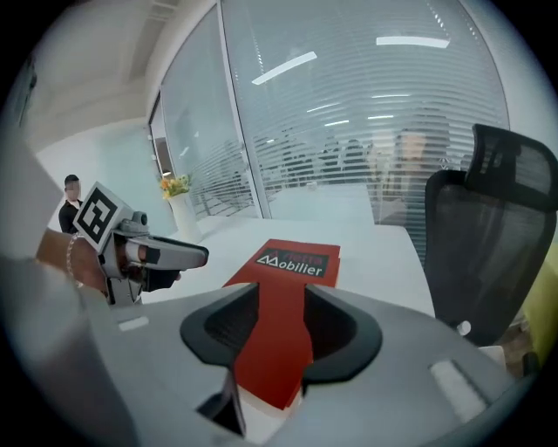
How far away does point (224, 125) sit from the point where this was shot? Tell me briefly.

Relative to the camera, point (224, 125) sits at a depth of 57.6 cm.

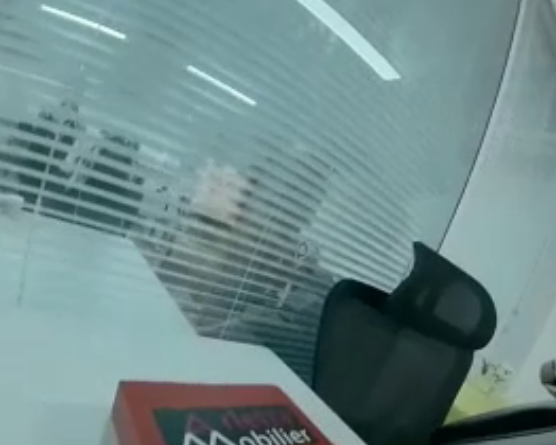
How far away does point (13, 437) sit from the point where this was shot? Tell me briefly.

Relative to the camera, point (13, 437) sits at a depth of 15.9 cm.

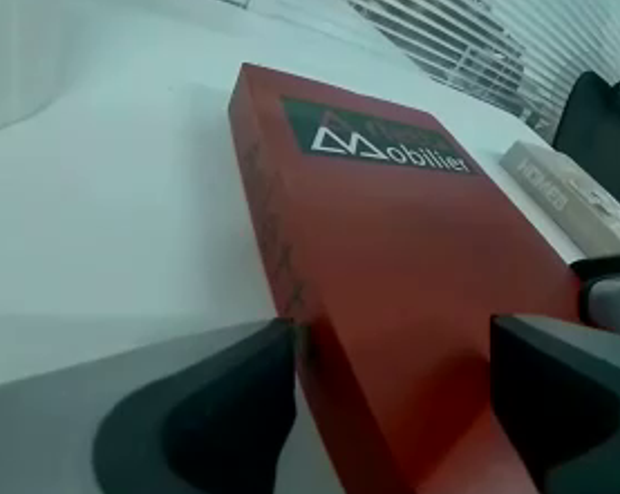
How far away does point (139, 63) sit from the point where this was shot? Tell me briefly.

Relative to the camera, point (139, 63) sits at a depth of 21.1 cm.

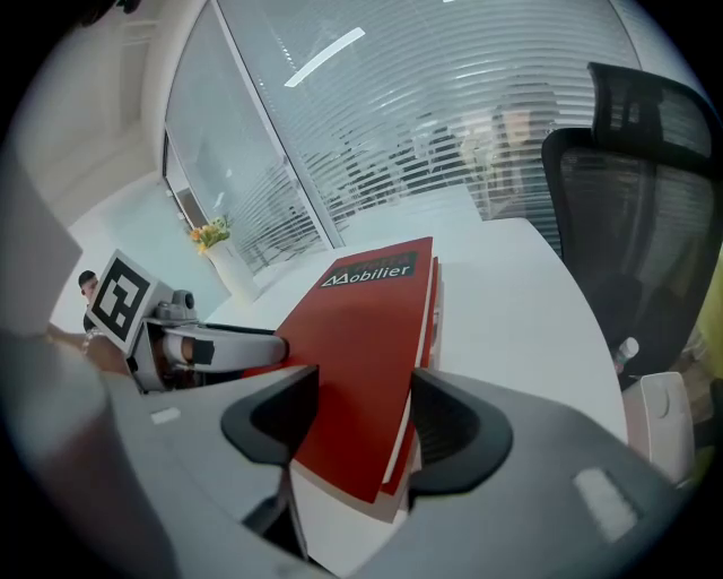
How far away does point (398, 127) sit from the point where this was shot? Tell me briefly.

Relative to the camera, point (398, 127) sits at a depth of 32.2 cm.

